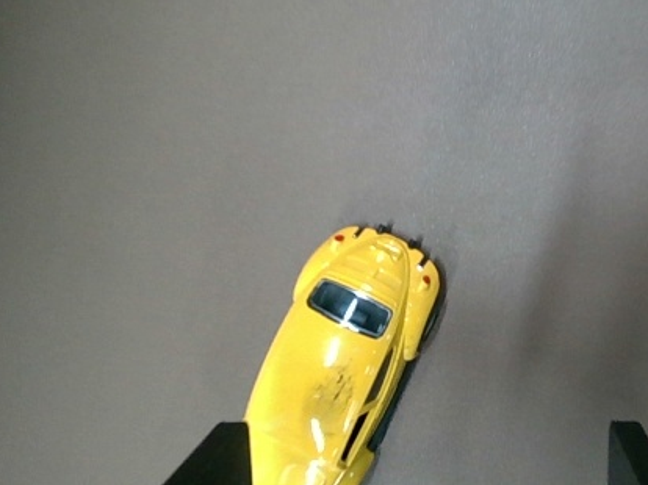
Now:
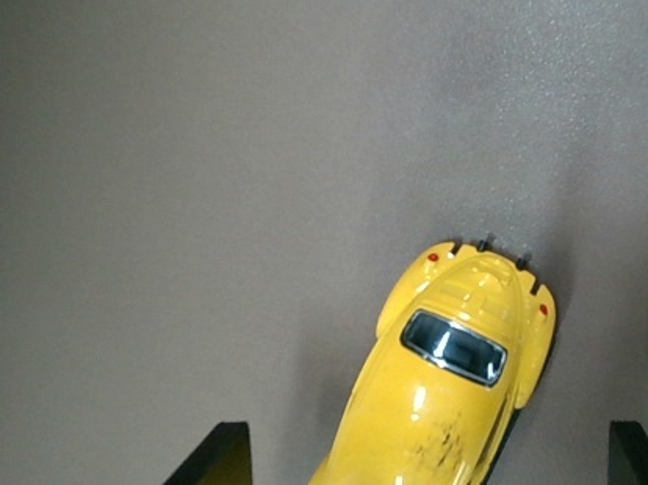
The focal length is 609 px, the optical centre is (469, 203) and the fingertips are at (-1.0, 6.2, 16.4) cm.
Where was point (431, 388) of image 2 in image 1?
[330, 340]
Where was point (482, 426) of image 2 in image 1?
[370, 369]
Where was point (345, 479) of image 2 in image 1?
[261, 413]
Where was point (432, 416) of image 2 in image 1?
[329, 361]
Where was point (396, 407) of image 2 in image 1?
[302, 355]
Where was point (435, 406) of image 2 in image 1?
[332, 353]
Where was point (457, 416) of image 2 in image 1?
[349, 361]
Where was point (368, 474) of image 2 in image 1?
[279, 407]
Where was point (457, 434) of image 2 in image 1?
[349, 375]
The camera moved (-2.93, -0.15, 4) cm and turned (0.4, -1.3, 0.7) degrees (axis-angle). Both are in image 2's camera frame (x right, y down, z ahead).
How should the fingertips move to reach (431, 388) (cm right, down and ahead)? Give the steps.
In image 1: (330, 340)
Lens distortion: small
Corrected for the turn = (330, 340) rotated by (-0.4, 1.3, -0.7) degrees = (346, 345)
Parallax in x = 346 − 431 = -85 px
Pixels from centre = 346 − 469 = -123 px
Depth = (focal length × move right − pixels from centre × move ahead) / parallax = (609 × (-2.93) − (-123) × 4) / (-85) = (-1784.37 − (-492)) / (-85) = -1292.37 / (-85) = 15.2 cm
Right of the camera = (x − centre x) × depth / focal length = (431 − 469) × 15.2 / 609 = -0.9 cm
Down from the camera = (y − centre y) × depth / focal length = (388 − 203) × 15.2 / 609 = 4.6 cm
From the fingertips = (right, down, depth) − fingertips = (-0.9, 4.6, 15.2) − (-1.0, 6.2, 16.4) = (0.1, -1.6, -1.2) cm
Between the fingers? maybe
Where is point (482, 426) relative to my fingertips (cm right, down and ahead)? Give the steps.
In image 1: (370, 369)
Lens distortion: small
Corrected for the turn = (370, 369) rotated by (-0.4, 1.3, -0.7) degrees = (386, 374)
Parallax in x = 386 − 482 = -96 px
Pixels from centre = 386 − 469 = -83 px
Depth = (focal length × move right − pixels from centre × move ahead) / parallax = (609 × (-2.93) − (-83) × 4) / (-96) = (-1784.37 − (-332)) / (-96) = -1452.37 / (-96) = 15.1 cm
Right of the camera = (x − centre x) × depth / focal length = (482 − 469) × 15.1 / 609 = 0.3 cm
Down from the camera = (y − centre y) × depth / focal length = (426 − 203) × 15.1 / 609 = 5.5 cm
From the fingertips = (right, down, depth) − fingertips = (0.3, 5.5, 15.1) − (-1.0, 6.2, 16.4) = (1.3, -0.7, -1.3) cm
Between the fingers? yes
